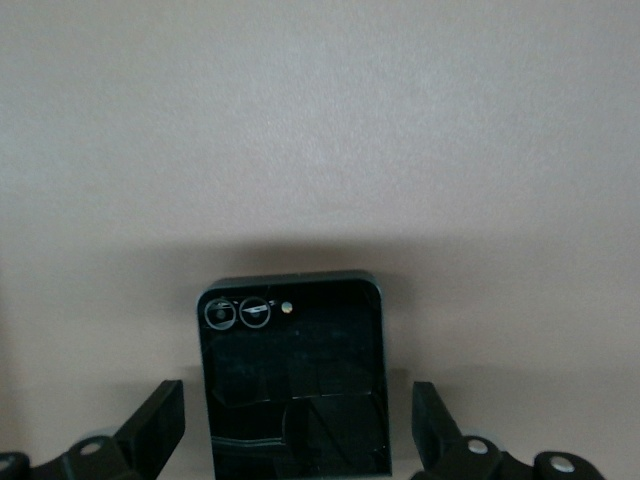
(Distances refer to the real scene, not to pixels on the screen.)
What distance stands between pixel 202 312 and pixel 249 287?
20 mm

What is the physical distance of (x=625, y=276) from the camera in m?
0.15

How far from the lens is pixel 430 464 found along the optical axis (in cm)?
11.9

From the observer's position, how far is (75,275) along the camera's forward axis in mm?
158

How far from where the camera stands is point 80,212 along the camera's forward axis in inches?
6.08

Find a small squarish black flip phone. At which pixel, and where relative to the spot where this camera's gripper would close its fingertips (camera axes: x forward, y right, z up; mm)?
[294,385], offset (-22, 0, 10)

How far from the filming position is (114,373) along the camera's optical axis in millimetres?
163

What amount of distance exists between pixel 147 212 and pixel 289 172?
0.06 m

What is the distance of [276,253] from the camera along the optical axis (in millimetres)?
156

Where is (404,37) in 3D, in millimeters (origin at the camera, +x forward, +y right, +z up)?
(144, 31, 78)

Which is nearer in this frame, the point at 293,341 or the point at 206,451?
the point at 293,341

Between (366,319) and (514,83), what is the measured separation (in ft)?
0.34

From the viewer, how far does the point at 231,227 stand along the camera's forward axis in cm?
15.4

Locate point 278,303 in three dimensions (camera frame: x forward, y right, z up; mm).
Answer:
(139, -16, -21)

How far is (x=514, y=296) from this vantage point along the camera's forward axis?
0.16m

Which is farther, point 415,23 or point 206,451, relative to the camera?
point 206,451

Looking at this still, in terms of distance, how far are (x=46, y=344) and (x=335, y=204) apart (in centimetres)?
13.5
